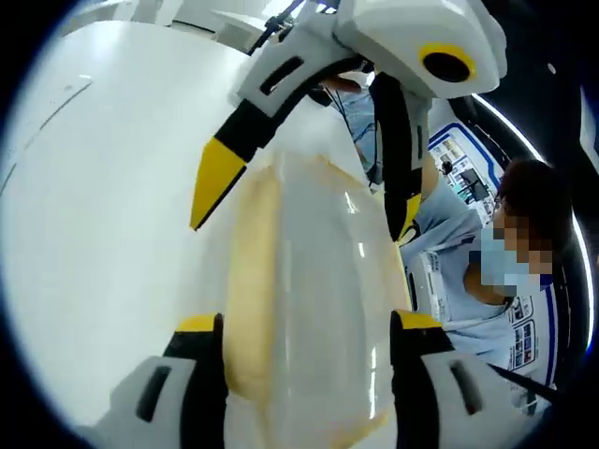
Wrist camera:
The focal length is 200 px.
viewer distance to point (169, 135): 6.2 in
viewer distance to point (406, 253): 16.1 in
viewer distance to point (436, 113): 147.3 in
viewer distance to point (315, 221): 9.4 in
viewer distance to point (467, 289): 10.7 in
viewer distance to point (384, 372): 7.5 in
